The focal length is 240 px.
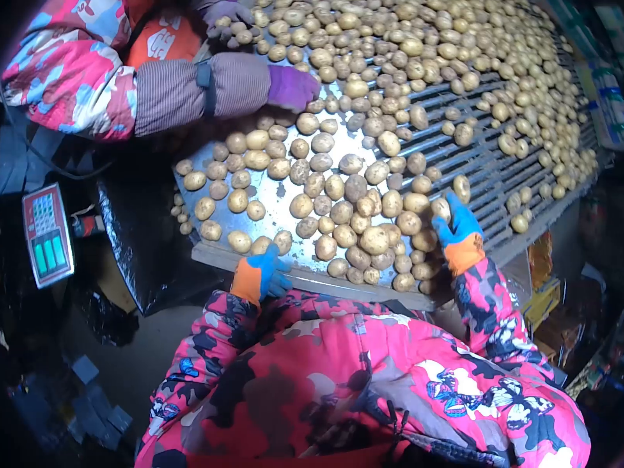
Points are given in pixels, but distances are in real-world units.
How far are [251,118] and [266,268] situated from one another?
1.008 feet

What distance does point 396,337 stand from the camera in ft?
0.696

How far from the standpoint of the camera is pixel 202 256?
47.3 cm

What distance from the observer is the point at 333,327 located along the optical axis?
0.785ft

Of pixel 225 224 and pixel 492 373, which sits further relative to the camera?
pixel 225 224

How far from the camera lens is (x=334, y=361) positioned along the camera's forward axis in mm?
195

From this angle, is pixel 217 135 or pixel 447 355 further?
pixel 217 135

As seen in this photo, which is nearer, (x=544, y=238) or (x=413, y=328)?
(x=413, y=328)

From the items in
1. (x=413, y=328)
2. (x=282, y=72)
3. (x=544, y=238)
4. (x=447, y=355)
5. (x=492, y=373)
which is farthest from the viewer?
(x=544, y=238)

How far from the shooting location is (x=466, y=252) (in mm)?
344

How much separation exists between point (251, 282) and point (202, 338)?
0.134 m

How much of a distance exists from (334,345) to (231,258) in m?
0.344

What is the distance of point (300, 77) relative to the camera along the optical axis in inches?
14.39

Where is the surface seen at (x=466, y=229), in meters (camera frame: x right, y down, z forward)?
(0.264, -0.007, 0.353)

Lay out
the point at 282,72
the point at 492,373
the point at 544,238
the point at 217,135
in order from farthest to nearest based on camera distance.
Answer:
the point at 544,238 > the point at 217,135 > the point at 282,72 > the point at 492,373

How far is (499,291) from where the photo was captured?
29.5 cm

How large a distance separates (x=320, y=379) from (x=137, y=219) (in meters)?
0.766

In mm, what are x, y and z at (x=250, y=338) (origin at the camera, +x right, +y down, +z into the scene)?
(-103, 169, 359)

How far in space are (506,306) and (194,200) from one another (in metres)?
0.657

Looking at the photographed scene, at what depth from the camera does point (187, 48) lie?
418mm

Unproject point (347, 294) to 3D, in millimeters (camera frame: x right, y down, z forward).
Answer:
(73, 126, 488)

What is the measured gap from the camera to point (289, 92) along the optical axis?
0.361 m

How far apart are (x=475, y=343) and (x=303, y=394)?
30.6cm
